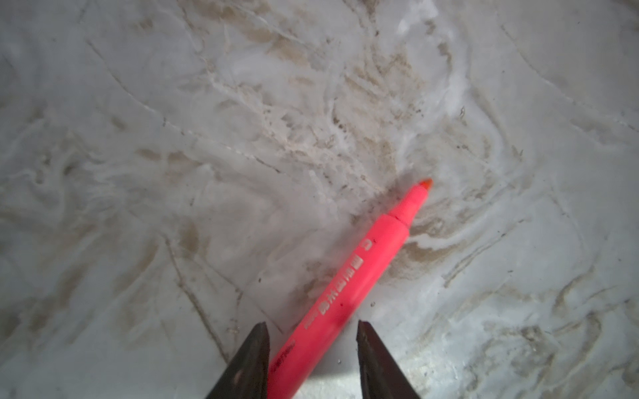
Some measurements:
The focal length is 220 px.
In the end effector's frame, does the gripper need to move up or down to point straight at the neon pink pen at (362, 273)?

Up

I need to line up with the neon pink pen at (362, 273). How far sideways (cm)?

Right: 1.9 cm

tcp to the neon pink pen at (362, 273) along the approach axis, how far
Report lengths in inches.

0.4 in

